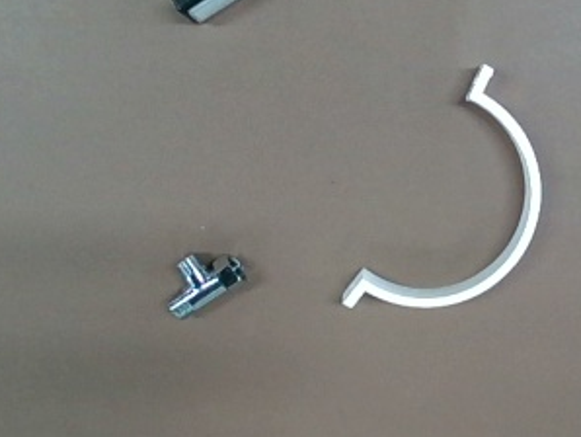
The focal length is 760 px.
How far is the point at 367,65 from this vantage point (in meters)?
0.54

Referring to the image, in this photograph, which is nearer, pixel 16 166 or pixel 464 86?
pixel 464 86

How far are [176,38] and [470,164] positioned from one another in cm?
22.5

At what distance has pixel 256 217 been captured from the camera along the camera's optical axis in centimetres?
55.9

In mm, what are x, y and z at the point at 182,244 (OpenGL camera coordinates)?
(-78, -20, -568)

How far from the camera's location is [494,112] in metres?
0.52

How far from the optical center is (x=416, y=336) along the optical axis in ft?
1.83

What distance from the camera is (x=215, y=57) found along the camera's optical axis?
0.55 metres

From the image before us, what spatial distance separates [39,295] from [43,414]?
94 millimetres

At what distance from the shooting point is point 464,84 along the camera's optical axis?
1.739 ft

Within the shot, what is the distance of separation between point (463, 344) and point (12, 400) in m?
0.35

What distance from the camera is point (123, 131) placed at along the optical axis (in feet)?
1.84

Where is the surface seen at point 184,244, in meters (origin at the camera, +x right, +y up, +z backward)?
(-0.076, -0.020, -0.567)

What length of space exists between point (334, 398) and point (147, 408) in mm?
144

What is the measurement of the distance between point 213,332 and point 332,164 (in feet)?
0.51

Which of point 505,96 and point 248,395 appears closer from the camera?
point 505,96

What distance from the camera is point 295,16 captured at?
53.6 cm

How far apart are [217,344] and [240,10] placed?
0.24m

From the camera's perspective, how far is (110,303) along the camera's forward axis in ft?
1.90

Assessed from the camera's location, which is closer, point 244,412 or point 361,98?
point 361,98

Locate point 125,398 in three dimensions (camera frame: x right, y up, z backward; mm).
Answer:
(-125, -139, -590)
